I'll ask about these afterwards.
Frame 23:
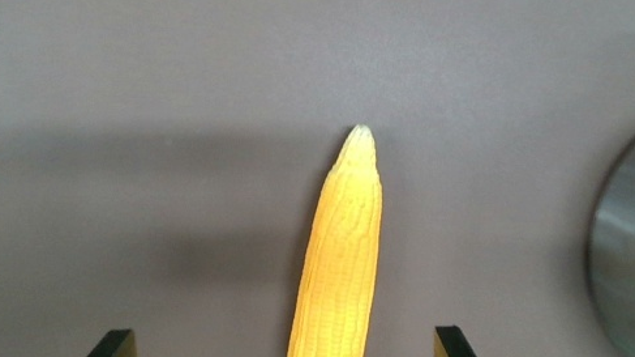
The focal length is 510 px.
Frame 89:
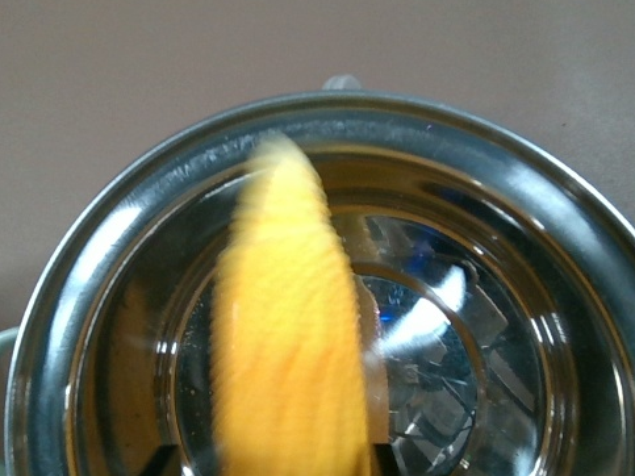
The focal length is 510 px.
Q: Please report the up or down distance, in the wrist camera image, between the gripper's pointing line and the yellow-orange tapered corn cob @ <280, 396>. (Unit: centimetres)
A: A correction of 2cm up.
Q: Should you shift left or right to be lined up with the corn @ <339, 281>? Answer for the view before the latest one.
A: Right, as far as I can tell.
